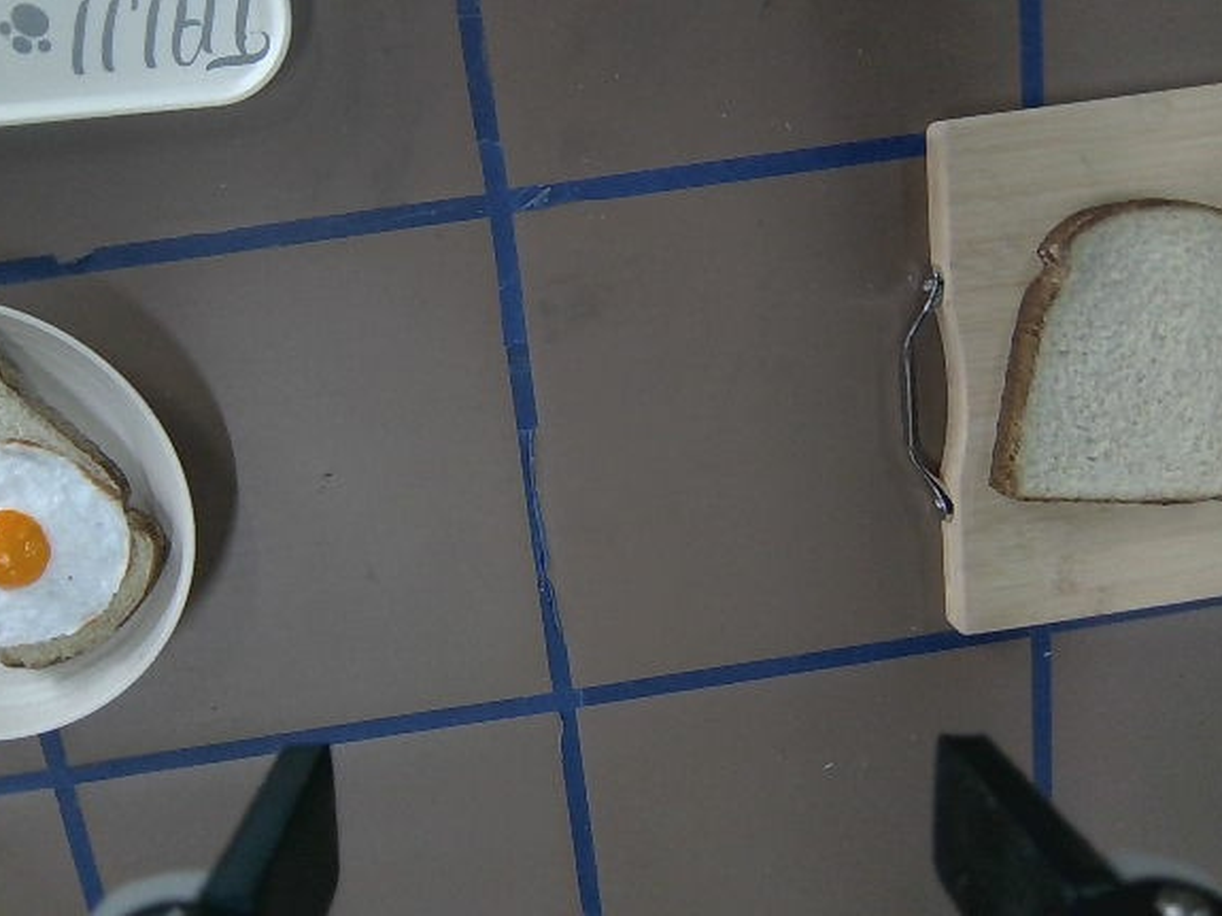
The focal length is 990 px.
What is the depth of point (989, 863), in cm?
12.7
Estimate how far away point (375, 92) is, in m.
0.414
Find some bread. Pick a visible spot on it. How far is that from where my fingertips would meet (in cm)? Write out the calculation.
Where the fingertips would meet: pixel (627, 761), depth ≈ 16.0 cm
Bread: pixel (1114, 406), depth ≈ 43.7 cm
Ahead = object depth − fingertip depth = 43.7 − 16.0 = 27.7 cm
Right of the fingertips ≈ 23.6 cm
Down from the fingertips ≈ -5.7 cm
Total distance = √(ahead² + right² + down²) = √(27.7² + 23.6² + (-5.7)²) = 36.8 cm
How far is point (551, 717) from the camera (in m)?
0.480
